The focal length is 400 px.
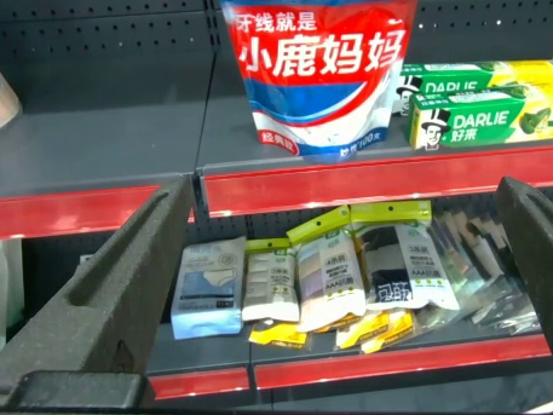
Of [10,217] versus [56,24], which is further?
[56,24]

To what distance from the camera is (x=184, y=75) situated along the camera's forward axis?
53.0cm

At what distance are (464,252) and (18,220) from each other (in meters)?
0.746

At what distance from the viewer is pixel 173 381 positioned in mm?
754

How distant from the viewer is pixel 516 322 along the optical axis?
3.137ft

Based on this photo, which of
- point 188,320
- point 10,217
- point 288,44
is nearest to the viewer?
point 288,44

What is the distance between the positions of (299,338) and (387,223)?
309 mm

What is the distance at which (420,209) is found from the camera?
808mm

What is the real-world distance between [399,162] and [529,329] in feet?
3.042

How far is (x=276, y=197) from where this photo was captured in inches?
16.08

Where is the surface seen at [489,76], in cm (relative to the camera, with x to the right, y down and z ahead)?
(21.9, -13.4, 37.8)

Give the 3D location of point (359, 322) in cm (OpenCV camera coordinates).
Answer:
(17.8, 24.3, 81.2)

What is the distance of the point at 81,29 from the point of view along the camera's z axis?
576mm

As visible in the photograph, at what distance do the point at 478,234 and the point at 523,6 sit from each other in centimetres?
44.1

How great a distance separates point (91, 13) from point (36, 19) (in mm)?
74

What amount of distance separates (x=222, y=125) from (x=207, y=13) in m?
0.226

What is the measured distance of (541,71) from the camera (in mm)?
377

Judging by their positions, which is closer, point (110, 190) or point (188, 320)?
point (110, 190)

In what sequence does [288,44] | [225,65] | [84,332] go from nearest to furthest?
[84,332] → [288,44] → [225,65]

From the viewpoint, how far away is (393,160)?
1.250 ft

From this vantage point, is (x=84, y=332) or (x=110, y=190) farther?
(x=110, y=190)

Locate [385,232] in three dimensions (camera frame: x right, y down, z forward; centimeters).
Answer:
(23.7, 5.5, 82.6)

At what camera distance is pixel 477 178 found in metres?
0.389
